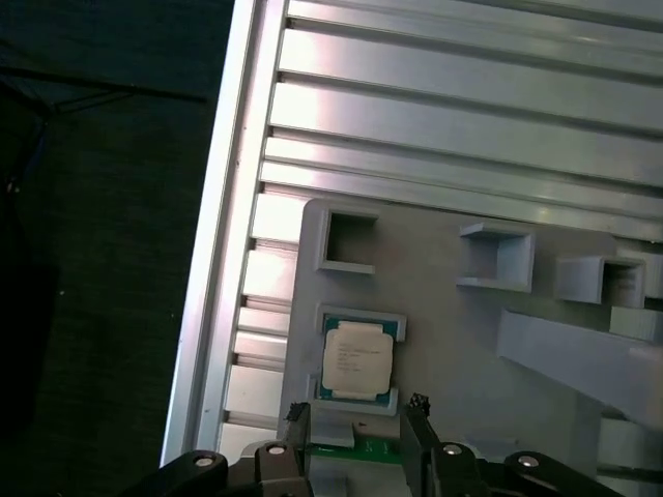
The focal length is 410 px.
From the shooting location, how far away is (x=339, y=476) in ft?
0.892

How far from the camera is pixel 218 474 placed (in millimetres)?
104

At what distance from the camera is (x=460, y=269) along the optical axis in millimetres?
278

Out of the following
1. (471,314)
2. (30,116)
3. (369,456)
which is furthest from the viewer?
(30,116)

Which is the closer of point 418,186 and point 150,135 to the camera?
point 418,186

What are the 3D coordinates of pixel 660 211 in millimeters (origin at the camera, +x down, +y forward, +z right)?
(-30, 288, 234)

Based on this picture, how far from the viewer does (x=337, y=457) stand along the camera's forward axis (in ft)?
0.809

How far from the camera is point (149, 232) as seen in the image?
1113 millimetres

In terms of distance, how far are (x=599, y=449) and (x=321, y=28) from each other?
0.355 meters

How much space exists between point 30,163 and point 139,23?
48.7 centimetres

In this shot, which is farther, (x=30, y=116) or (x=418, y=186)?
(x=30, y=116)

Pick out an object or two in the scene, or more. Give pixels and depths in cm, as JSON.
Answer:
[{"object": "thin green circuit strip", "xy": [356, 448], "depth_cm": 25.5}]

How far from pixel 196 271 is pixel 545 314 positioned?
0.241m

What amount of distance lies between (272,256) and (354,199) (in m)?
0.069

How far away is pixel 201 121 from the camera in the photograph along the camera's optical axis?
3.698 ft

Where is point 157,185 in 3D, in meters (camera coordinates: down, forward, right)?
(-0.187, 1.119, -0.471)

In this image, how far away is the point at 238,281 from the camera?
28.3 centimetres

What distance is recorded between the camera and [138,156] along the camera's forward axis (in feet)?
3.685
